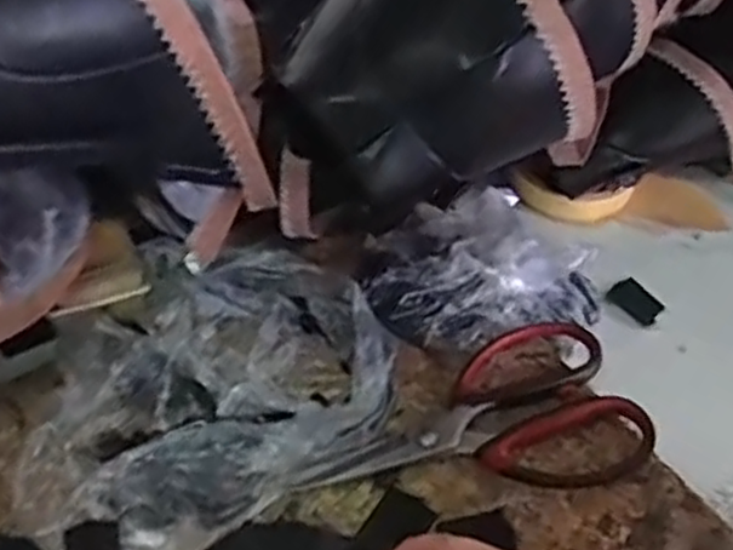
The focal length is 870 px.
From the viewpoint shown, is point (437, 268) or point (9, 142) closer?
point (9, 142)

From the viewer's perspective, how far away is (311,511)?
1.416 ft

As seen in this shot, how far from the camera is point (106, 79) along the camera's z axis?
379 millimetres

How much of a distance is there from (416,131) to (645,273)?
241 mm

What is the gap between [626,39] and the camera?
476mm

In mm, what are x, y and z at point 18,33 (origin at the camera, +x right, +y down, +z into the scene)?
(-132, -93, 349)

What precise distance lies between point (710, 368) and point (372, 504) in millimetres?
234

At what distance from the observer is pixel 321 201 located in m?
0.559

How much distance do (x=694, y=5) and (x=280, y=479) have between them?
0.407m

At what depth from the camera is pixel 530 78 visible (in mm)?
411

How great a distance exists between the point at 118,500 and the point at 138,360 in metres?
0.079

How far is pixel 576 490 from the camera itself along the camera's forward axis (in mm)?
431

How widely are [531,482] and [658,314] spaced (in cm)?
17.8

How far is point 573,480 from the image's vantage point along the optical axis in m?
0.432

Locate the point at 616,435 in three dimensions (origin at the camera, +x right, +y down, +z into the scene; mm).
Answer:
(133, 86, 457)

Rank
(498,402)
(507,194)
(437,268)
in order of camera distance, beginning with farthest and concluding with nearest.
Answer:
(507,194) → (437,268) → (498,402)

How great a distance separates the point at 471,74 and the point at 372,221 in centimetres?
16.5

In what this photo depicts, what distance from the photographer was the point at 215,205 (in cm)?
43.3

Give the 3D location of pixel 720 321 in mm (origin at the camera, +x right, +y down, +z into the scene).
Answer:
(229, 30, 547)

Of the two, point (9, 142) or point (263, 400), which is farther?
point (263, 400)

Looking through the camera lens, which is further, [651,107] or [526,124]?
[651,107]

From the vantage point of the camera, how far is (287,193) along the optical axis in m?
0.490

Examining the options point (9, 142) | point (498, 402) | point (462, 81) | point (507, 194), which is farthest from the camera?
point (507, 194)
